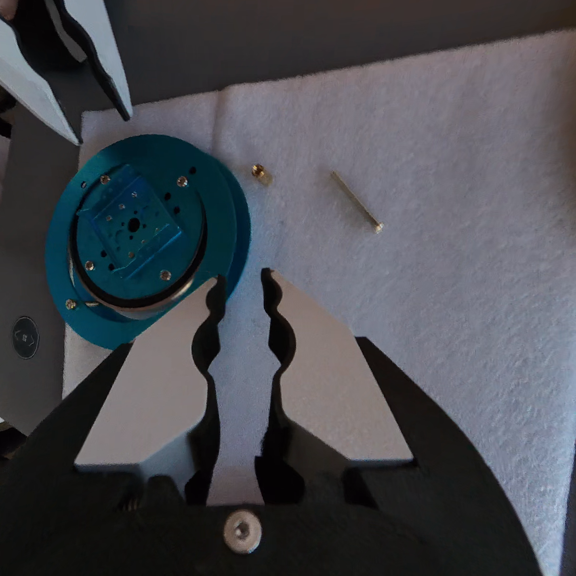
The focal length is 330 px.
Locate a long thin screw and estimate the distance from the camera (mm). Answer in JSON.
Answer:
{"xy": [356, 202], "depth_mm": 164}

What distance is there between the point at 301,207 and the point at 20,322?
0.245 m

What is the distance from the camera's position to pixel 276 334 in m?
0.106

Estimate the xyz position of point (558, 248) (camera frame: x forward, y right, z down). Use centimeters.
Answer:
(14.1, 10.3, -1.4)

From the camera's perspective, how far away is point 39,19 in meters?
0.217

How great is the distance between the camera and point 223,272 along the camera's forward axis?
15.8 cm

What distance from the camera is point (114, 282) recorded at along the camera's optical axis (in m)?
0.171

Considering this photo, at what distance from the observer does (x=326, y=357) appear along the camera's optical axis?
90 mm

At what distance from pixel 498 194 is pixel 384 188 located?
4.4 cm

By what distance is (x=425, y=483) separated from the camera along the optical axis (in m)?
0.062

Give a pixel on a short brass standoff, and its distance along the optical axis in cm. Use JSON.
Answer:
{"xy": [259, 173], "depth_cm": 16.5}

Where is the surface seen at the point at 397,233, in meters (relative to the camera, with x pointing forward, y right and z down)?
(0.159, 0.049, -0.024)

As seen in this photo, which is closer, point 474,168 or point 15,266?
point 474,168

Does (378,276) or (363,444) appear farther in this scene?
(378,276)

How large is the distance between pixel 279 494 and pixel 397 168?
0.565 ft

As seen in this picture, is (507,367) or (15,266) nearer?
(507,367)

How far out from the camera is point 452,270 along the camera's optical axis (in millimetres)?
151

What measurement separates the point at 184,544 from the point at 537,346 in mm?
148

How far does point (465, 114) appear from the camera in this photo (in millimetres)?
154

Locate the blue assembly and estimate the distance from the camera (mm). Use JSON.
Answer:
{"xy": [150, 228], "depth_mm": 170}
